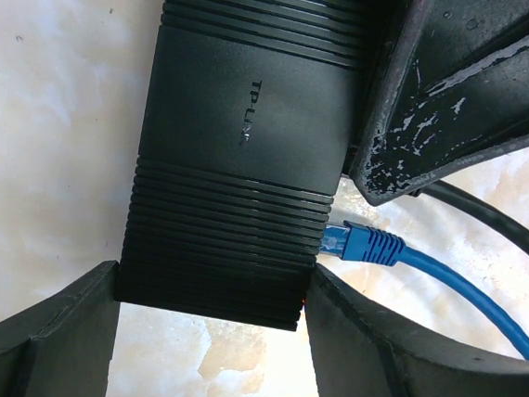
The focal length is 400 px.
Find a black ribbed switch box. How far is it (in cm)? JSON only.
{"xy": [260, 60], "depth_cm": 11.8}
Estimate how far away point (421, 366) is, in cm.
6.5
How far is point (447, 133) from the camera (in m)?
0.105
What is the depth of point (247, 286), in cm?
13.6
